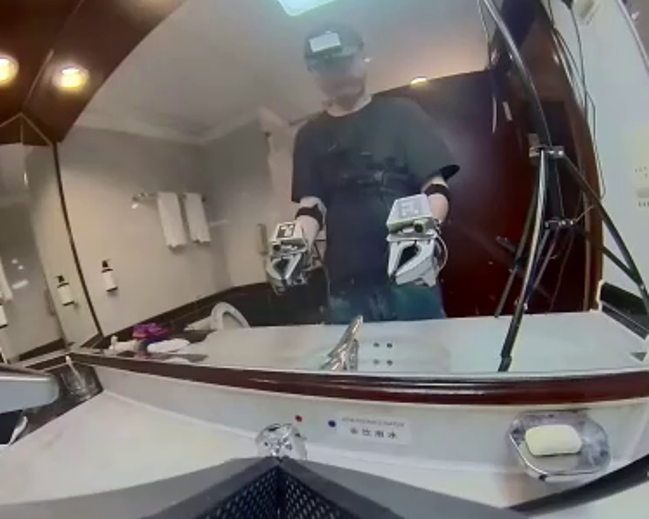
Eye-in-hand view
For this image, is the spot at pixel [214, 221] less than 100 cm away from the camera?
A) Yes
B) No
Answer: B
What is the distance between the camera and the spot at pixel [247, 398]?
A) 7.9 cm
B) 3.7 cm
C) 36.5 cm
D) 17.0 cm
Answer: C
is the spot at pixel [252, 403] behind the spot at pixel [235, 233] depth-wise
A) Yes
B) No
Answer: B
Quick one: depth of the spot at pixel [432, 141]?
A) 18.8 cm
B) 30.5 cm
C) 49.5 cm
D) 80.3 cm
Answer: D
Compute the norm of the vector from the spot at pixel [252, 403] to the spot at pixel [314, 413].
A) 6.7 cm
B) 11.0 cm
Answer: B
Is it the case that the spot at pixel [125, 308] lies farther from the camera than the spot at pixel [314, 413]?
A) No
B) Yes
Answer: B
Distance, the spot at pixel [235, 233] to the spot at pixel [432, 141]?
A) 157.7 cm
B) 310.1 cm
C) 80.2 cm
Answer: A
